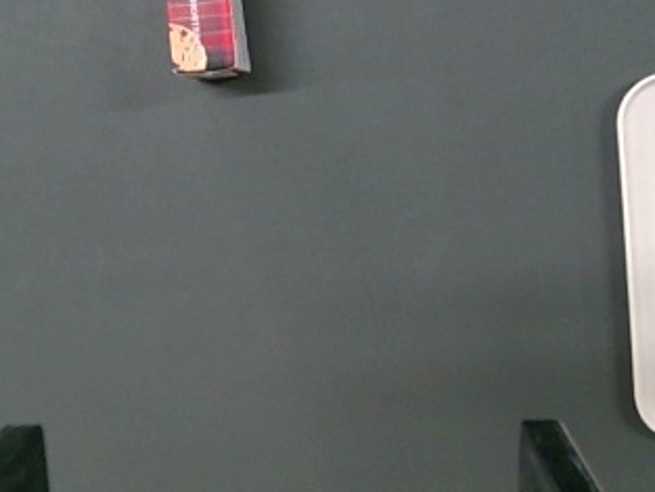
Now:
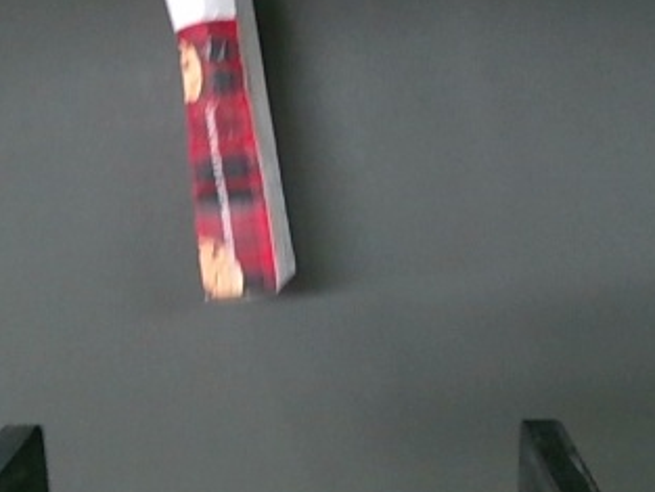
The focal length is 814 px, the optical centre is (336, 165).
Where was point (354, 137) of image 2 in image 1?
out of view
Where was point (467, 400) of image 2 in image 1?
[394, 189]
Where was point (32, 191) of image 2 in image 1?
out of view
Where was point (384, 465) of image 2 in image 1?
[321, 243]
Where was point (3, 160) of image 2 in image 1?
out of view
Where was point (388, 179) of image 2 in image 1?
out of view
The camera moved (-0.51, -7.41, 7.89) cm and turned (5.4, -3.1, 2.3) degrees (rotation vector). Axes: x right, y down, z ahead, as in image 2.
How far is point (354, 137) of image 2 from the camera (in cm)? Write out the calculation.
In image 1: out of view, so can't triangulate
Depth ≈ 49.9 cm
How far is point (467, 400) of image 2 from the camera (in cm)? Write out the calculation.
In image 1: (394, 189)
Lens distortion: small
Corrected for the turn = (394, 189) rotated by (-5.4, 3.1, -2.3) degrees = (442, 263)
Disparity in y = 263 - 400 = -137 px
Pixels from centre = 263 - 165 = 98 px
Depth = (focal length × move down - pixels from centre × move ahead) / disparity = (814 × (-7.41) - 98 × 7.89) / (-137) = (-6031.74 - 773.22) / (-137) = -6804.96 / (-137) = 49.7 cm
